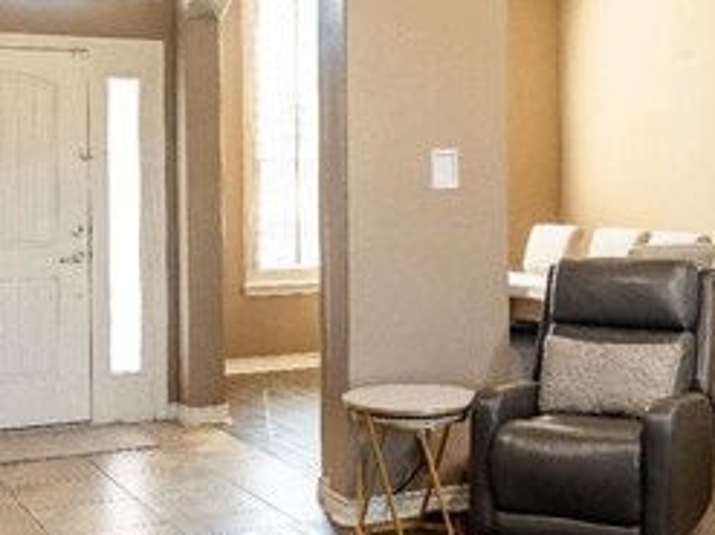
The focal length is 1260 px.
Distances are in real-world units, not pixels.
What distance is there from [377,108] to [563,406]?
135 cm

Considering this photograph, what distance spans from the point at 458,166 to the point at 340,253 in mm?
614

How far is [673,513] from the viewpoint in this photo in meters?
4.13

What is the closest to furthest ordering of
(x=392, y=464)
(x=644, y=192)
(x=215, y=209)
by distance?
(x=392, y=464), (x=215, y=209), (x=644, y=192)

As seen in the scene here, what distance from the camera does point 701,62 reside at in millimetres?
8065

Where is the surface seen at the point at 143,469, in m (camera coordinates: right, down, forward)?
(-0.98, 0.93, 5.92)

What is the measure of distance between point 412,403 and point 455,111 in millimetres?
1273

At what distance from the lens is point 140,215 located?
689 centimetres

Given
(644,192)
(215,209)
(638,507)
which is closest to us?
(638,507)

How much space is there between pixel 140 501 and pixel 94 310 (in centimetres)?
171

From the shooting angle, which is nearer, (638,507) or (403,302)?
(638,507)

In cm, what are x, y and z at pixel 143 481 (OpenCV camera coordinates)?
(-94, 94, 571)

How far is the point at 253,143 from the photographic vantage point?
8775 millimetres

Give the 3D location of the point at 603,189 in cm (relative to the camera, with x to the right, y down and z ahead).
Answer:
(179, -57, 902)

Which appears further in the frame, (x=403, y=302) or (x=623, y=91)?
(x=623, y=91)

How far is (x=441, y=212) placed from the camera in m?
5.05

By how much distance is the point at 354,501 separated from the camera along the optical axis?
4.93 metres

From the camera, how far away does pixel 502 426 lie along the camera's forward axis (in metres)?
4.41

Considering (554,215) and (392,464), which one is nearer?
(392,464)

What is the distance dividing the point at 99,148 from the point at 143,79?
0.44m

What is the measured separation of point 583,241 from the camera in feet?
28.6

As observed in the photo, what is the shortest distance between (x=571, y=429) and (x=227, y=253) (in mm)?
4870

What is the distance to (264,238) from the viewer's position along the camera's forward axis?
8.88 m
